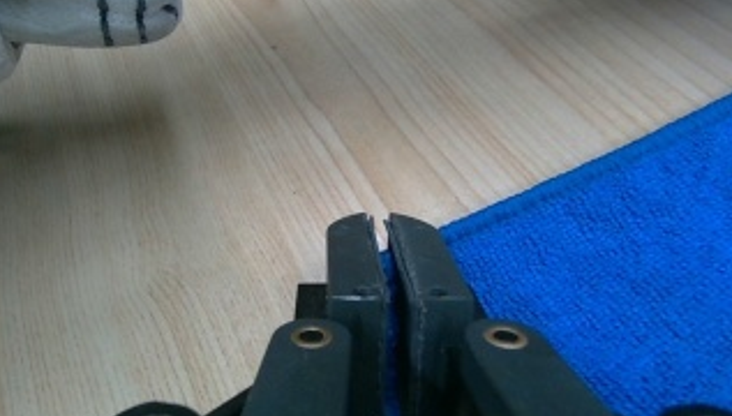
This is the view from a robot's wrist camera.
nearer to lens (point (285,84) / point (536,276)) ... point (536,276)
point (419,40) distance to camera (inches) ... 7.1
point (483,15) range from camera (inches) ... 7.3
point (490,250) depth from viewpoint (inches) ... 4.5
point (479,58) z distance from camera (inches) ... 6.8
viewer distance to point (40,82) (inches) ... 7.1
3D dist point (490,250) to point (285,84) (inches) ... 3.7
